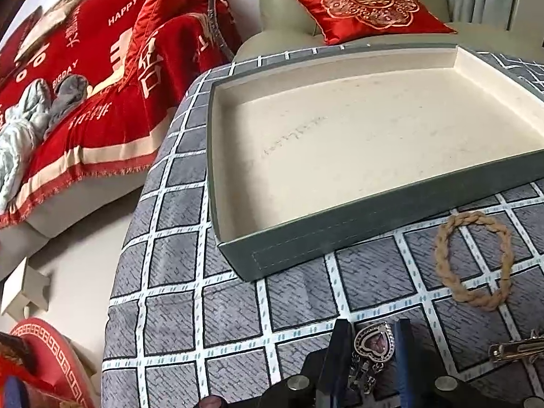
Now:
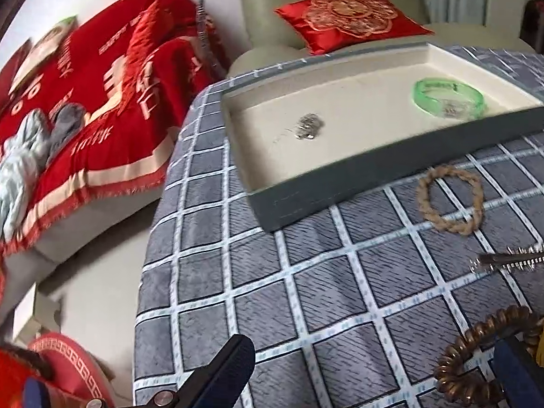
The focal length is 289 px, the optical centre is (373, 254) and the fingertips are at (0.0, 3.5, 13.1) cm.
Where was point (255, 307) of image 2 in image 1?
[230, 377]
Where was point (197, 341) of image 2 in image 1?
[166, 404]
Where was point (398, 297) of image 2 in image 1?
[399, 389]
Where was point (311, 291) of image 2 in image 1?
[296, 369]
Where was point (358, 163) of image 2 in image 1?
[364, 208]
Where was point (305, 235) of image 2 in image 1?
[293, 292]
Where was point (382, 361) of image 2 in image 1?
out of view
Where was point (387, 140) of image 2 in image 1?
[402, 178]
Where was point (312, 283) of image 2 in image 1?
[298, 359]
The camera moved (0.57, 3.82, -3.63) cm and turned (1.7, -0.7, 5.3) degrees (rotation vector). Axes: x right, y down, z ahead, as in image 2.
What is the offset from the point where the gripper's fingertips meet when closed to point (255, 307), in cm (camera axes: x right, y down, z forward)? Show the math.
In image 1: (230, 377)
Lens distortion: too large to triangulate
Depth ≈ 15.0 cm
Right of the camera ≈ -6.6 cm
Down from the camera ≈ 3.0 cm
Offset = (right, down, depth) − fingertips = (-6.6, 3.0, 15.0) − (0.0, 3.5, 13.1) = (-6.6, -0.5, 1.9) cm
Between the fingers? no
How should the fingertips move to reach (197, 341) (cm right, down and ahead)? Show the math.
In image 1: (166, 404)
Lens distortion: too large to triangulate
Depth ≈ 13.7 cm
Right of the camera ≈ -10.1 cm
Down from the camera ≈ 5.0 cm
Offset = (right, down, depth) − fingertips = (-10.1, 5.0, 13.7) − (0.0, 3.5, 13.1) = (-10.1, 1.5, 0.6) cm
Between the fingers? no
